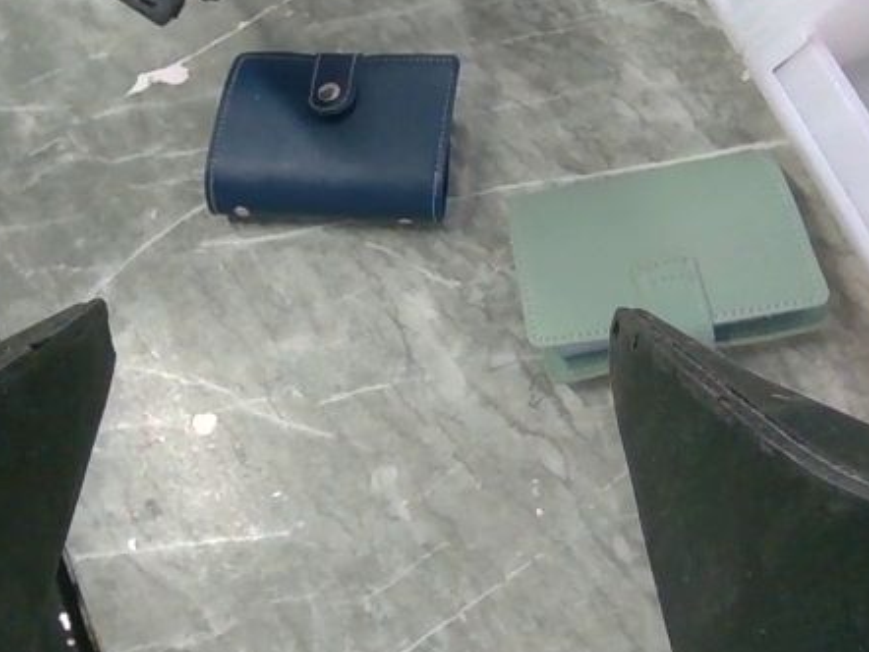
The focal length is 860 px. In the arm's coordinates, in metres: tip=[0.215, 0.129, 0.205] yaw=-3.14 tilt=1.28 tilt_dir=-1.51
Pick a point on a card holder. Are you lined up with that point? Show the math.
Card holder: at (333, 118)
Going straight down, the gripper lands at: (478, 469)
Gap right in the image ≈ -0.054 m
Gap up in the image ≈ 0.142 m
Image right, in the arm's axes = (cos(yaw), sin(yaw)) = (cos(-3.14), sin(-3.14)) = (-1.000, -0.002)
Image up, in the arm's axes = (-sin(yaw), cos(yaw)) = (0.002, -1.000)
Move = gap right × image right + gap up × image up = -0.054 × (-1.000, -0.002) + 0.142 × (0.002, -1.000) = (0.054, -0.142) m
Target = tip + move = (0.215, 0.129) + (0.054, -0.142) = (0.269, -0.013) m
Distance to move = √(0.054² + (-0.142)²) = 0.152 m
Lined up (within 0.02 m)? 0.152 ≥ 0.02, so no
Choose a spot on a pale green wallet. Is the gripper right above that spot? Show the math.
Pale green wallet: at (675, 240)
Going straight down, the gripper lands at: (478, 469)
Gap right in the image ≈ 0.079 m
Gap up in the image ≈ 0.076 m
Image right, in the arm's axes = (cos(yaw), sin(yaw)) = (cos(-3.14), sin(-3.14)) = (-1.000, -0.002)
Image up, in the arm's axes = (-sin(yaw), cos(yaw)) = (0.002, -1.000)
Move = gap right × image right + gap up × image up = 0.079 × (-1.000, -0.002) + 0.076 × (0.002, -1.000) = (-0.079, -0.076) m
Target = tip + move = (0.215, 0.129) + (-0.079, -0.076) = (0.136, 0.053) m
Distance to move = √((-0.079)² + (-0.076)²) = 0.110 m
Lined up (within 0.02 m)? 0.110 ≥ 0.02, so no
